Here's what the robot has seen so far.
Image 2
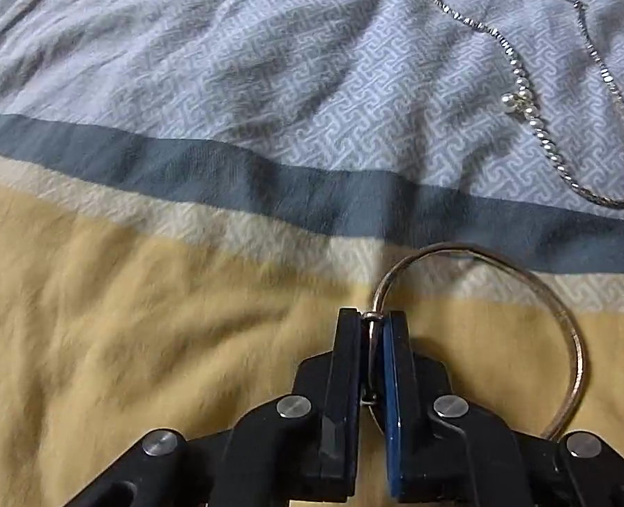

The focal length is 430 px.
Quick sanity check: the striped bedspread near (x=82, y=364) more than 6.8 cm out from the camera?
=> Yes
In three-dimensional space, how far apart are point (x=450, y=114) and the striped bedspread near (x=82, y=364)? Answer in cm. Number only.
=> 15.8
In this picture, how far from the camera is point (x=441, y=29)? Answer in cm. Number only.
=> 16.8
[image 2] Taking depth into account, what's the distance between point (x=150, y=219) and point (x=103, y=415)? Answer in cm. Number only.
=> 6.8
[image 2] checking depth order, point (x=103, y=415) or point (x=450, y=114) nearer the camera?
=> point (x=103, y=415)
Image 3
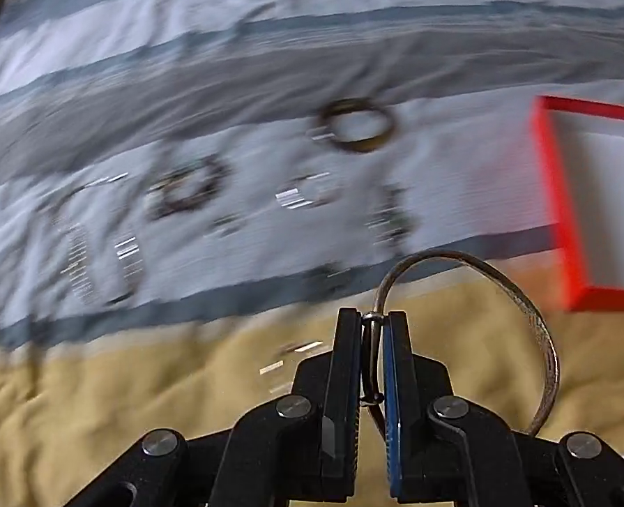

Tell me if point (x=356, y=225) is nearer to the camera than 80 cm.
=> Yes
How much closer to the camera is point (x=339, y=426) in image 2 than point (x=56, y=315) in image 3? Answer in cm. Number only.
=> 22.8
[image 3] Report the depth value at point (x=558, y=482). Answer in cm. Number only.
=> 6.0
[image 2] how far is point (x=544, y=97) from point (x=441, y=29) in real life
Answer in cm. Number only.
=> 5.7
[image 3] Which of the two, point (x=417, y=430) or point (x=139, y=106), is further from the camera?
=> point (x=139, y=106)
